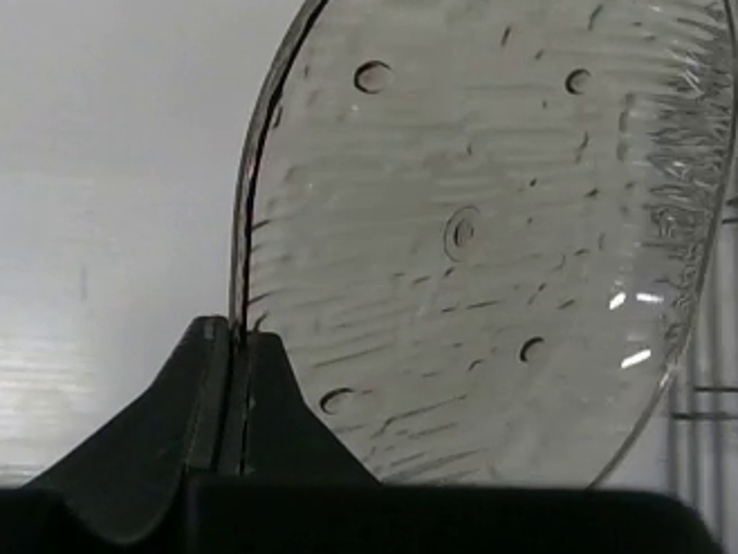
(1) Looking at this photo, what's the depth of the surface at [734, 476]? Answer in a sentence.
Solution: Its depth is about 47.2 centimetres.
(2) Estimate the real-world distance between the surface at [48, 63] and the surface at [656, 21]. Tell me briefly.
Solution: Estimated: 30.5 centimetres.
(3) Say how far the surface at [469, 420] is from the surface at [124, 79]. Answer in a sentence.
Solution: My estimate is 28.7 centimetres.
(4) Is the surface at [656, 21] nearer than 9.7 centimetres to the camera or not? Answer yes or no.
Solution: No.
